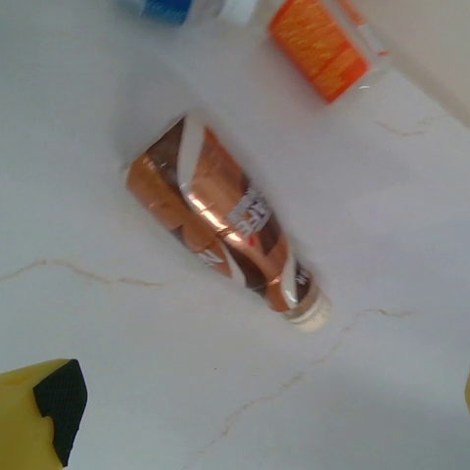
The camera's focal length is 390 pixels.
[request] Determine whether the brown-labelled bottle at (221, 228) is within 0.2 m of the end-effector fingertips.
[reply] yes
